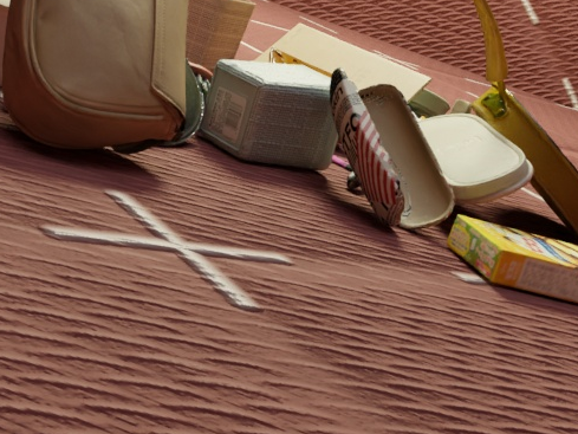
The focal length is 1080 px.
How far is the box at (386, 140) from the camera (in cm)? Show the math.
Edge pixels: (339, 69), (417, 229)
Actual size ≈ 16.1 cm
Size in pixels = √((417 − 339)² + (229 − 69)²) = 178 px
Depth = focal length × actual size ÷ size in pixels = 1080 × 16.1 ÷ 178 = 97.7 cm
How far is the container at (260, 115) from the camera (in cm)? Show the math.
Edge pixels: (199, 132), (336, 133)
Actual size ≈ 13.2 cm
Size in pixels = √((336 − 199)² + (133 − 132)²) = 137 px
Depth = focal length × actual size ÷ size in pixels = 1080 × 13.2 ÷ 137 = 104.1 cm
